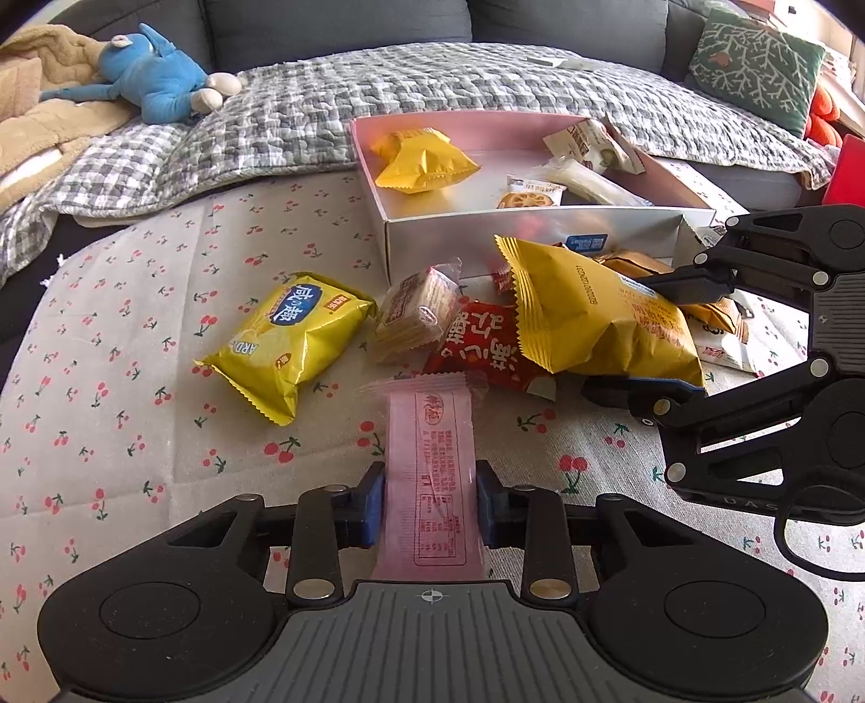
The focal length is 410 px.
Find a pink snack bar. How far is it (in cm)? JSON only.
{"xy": [429, 443], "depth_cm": 14.0}
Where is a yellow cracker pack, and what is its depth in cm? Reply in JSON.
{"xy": [286, 336], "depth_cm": 18.3}
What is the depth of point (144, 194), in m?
0.311
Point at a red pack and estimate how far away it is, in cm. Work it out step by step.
Pixel: (486, 346)
Edge pixels: (488, 383), (504, 305)
Size in the image = √((504 − 488)² + (383 − 305)²) = 80 px
True size ≈ 3.6 cm
Depth = focal length × true size / size in the image = 410 × 3.6 / 80 = 18.4 cm
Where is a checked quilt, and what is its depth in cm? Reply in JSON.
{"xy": [378, 75], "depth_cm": 39.4}
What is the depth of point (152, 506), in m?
0.151
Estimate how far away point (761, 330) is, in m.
0.218
